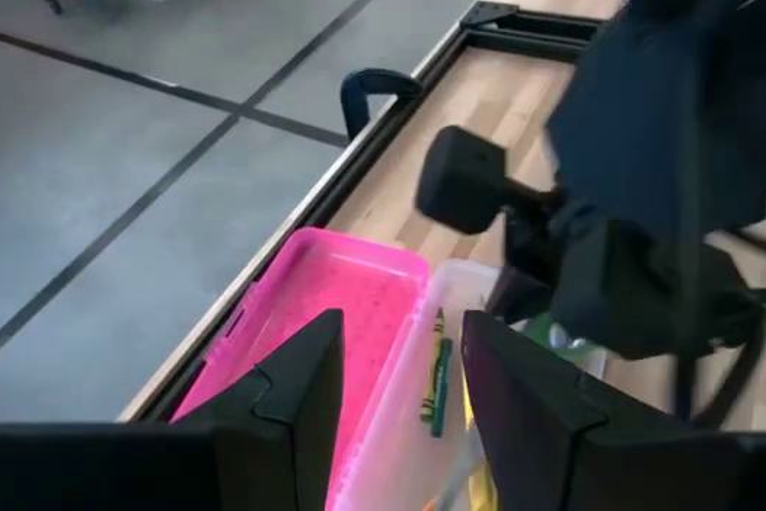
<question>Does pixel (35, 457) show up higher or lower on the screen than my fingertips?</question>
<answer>Lower.</answer>
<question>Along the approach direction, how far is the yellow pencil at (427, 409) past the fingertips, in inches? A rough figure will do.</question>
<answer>7 inches.</answer>
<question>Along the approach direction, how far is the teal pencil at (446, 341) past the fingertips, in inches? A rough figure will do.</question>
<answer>9 inches.</answer>
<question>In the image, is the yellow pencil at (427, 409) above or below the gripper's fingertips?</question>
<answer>Below.</answer>
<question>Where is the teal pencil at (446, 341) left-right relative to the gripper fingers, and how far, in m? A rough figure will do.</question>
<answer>Right by 0.05 meters.</answer>
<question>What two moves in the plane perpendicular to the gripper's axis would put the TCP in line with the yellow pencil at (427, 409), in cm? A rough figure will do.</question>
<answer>Right by 3 centimeters and down by 17 centimeters.</answer>
